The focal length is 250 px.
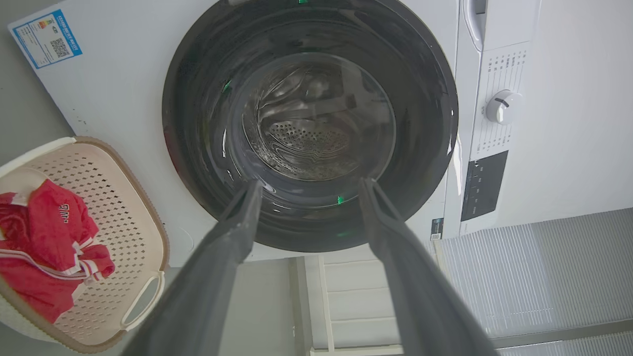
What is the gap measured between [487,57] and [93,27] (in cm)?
62.5

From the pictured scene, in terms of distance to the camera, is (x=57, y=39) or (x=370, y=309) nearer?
(x=57, y=39)

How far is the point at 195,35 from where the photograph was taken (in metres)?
0.341

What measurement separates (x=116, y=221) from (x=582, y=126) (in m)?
0.961

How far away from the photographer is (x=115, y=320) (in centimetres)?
40.5

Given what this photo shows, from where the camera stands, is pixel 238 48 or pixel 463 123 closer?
pixel 238 48

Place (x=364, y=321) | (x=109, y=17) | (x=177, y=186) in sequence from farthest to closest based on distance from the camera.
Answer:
(x=364, y=321) → (x=177, y=186) → (x=109, y=17)

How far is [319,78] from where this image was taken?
0.431m

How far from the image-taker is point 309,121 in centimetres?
48.6

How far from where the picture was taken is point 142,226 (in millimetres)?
503

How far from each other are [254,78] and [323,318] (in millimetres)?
2097

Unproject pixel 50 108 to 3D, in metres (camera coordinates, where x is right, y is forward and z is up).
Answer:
(-0.514, 0.448, 0.133)

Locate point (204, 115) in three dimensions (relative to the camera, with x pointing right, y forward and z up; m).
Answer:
(-0.192, 0.417, 0.106)

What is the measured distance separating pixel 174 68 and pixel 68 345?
414 mm

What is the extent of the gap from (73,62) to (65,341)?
43.2 cm

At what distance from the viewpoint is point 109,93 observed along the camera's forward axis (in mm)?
421

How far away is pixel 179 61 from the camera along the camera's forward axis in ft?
1.184

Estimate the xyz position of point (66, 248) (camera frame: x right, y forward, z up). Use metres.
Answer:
(-0.382, 0.363, -0.108)

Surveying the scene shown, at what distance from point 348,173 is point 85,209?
0.524 meters

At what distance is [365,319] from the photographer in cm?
197.2

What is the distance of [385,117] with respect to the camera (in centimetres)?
43.8

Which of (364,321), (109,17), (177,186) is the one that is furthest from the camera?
(364,321)

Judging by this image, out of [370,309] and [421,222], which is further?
[370,309]
